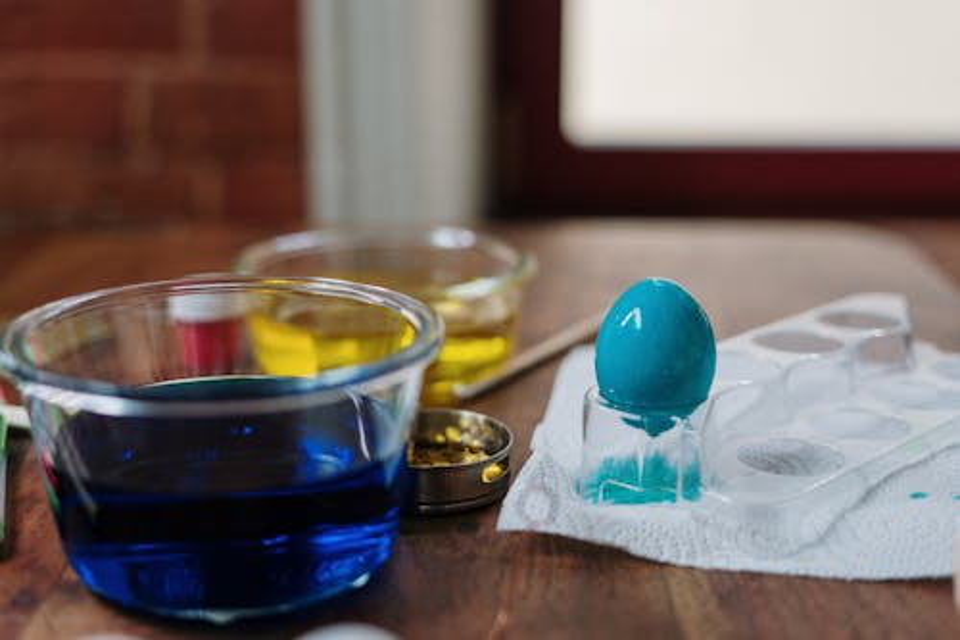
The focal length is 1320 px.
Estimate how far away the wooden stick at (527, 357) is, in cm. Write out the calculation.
Edge pixels: (453, 398), (601, 321)
Real size ≈ 11.2 cm
Size in the image = √((601 − 453)² + (398 − 321)²) = 167 px
Distance = focal length × real size / size in the image = 1320 × 11.2 / 167 = 88.5 cm
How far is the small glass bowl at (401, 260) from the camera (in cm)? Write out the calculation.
Edge pixels: (284, 234), (490, 375)
Real size ≈ 18.1 cm
Size in the image = √((490 − 284)² + (375 − 234)²) = 250 px
Distance = focal length × real size / size in the image = 1320 × 18.1 / 250 = 95.6 cm
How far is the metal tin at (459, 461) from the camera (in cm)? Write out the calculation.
Edge pixels: (406, 462), (510, 462)
Real size ≈ 5.3 cm
Size in the image = 510 − 406 = 104 px
Distance = focal length × real size / size in the image = 1320 × 5.3 / 104 = 67.3 cm
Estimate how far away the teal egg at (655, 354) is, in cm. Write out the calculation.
Edge pixels: (655, 277), (655, 414)
Real size ≈ 6.5 cm
Size in the image = 414 − 277 = 137 px
Distance = focal length × real size / size in the image = 1320 × 6.5 / 137 = 62.6 cm
